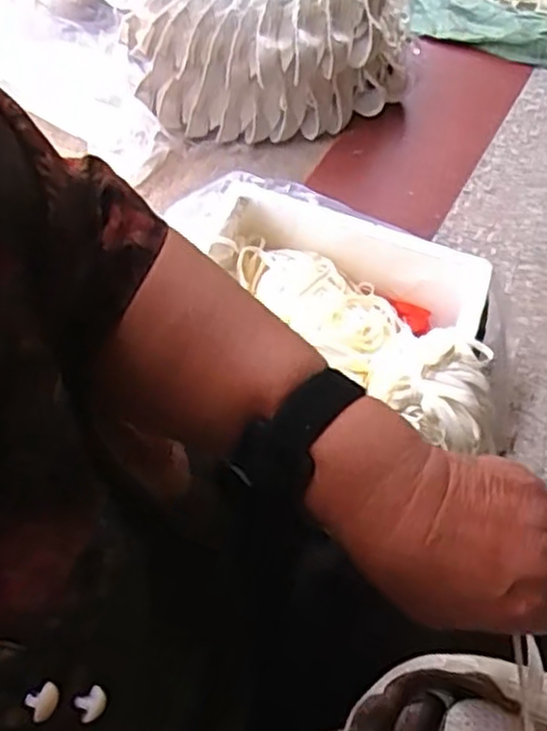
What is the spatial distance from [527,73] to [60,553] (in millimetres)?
1289

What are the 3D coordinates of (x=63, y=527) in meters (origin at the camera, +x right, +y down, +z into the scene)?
(-0.067, 0.051, 0.248)

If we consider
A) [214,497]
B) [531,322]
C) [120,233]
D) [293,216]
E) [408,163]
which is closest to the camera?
[120,233]

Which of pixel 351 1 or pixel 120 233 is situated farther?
pixel 351 1

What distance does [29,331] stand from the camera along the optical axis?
244 mm

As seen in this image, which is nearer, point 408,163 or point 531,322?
point 531,322

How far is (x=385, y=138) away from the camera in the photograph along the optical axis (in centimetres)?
119.7

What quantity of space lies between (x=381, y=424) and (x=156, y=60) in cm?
98.9

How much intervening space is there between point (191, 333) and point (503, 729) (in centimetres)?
25.1

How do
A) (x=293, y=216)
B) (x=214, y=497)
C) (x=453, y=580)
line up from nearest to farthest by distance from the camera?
(x=453, y=580), (x=214, y=497), (x=293, y=216)

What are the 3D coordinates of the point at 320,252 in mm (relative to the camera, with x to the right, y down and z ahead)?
(60, -144, 935)

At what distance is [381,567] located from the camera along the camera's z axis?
31.5 centimetres

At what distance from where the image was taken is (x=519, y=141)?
3.886 ft

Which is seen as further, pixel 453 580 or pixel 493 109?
pixel 493 109

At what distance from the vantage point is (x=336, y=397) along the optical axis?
0.333 meters

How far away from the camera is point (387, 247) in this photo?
2.936ft

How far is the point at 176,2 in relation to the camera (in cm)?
107.8

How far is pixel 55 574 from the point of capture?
244 millimetres

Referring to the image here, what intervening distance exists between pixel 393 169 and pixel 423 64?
24.4 centimetres

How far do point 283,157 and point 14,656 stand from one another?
1062 millimetres

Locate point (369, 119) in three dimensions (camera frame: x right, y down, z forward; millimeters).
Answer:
(158, -405, 1204)

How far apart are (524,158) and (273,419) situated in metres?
1.009

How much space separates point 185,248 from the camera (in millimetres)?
361
